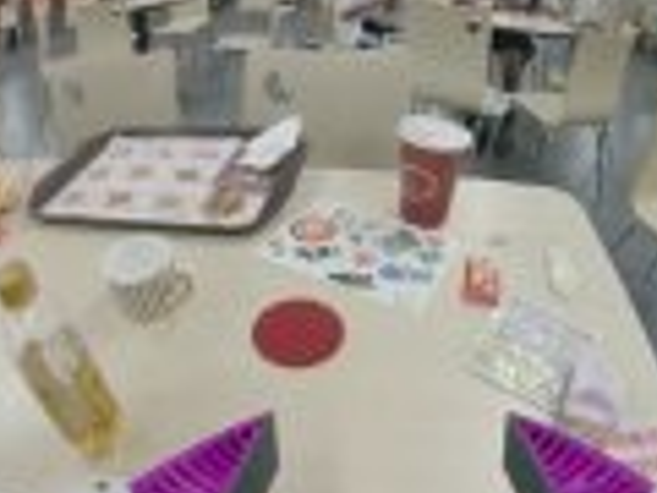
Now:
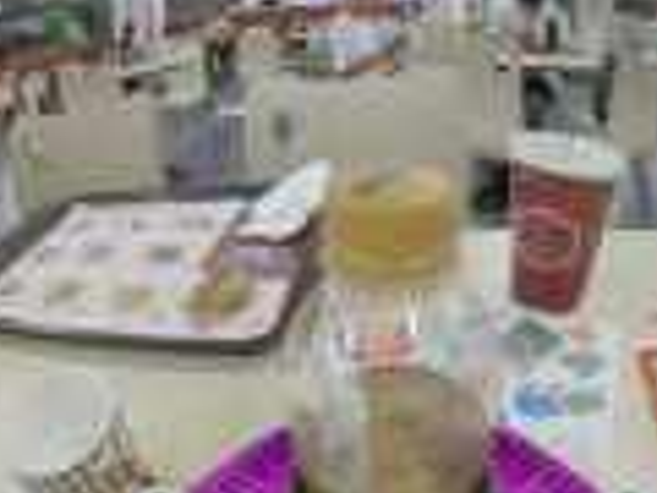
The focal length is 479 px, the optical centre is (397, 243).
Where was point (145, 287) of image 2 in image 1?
[175, 196]
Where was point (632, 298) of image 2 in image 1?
[480, 226]
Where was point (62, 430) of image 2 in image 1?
[137, 268]
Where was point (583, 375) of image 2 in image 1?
[425, 263]
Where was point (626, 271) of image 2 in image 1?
[483, 209]
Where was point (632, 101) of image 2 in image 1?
[594, 72]
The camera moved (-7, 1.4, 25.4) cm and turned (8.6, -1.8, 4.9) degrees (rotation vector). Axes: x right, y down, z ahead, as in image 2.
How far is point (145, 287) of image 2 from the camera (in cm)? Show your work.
In image 1: (175, 196)
Lens distortion: too large to triangulate
Depth ≈ 37.9 cm
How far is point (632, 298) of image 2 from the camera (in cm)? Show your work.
In image 1: (480, 226)
Lens distortion: too large to triangulate
Depth ≈ 38.0 cm
